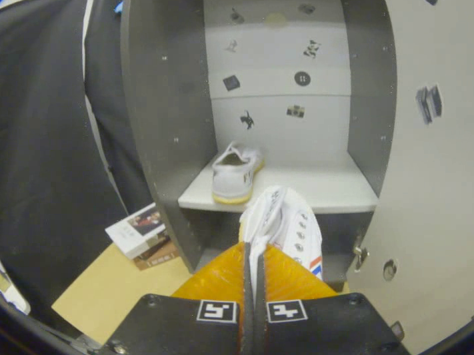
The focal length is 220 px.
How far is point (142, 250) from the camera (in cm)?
50.7
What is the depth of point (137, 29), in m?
0.248
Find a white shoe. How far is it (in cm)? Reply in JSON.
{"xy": [238, 164], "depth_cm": 36.6}
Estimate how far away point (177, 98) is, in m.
0.393
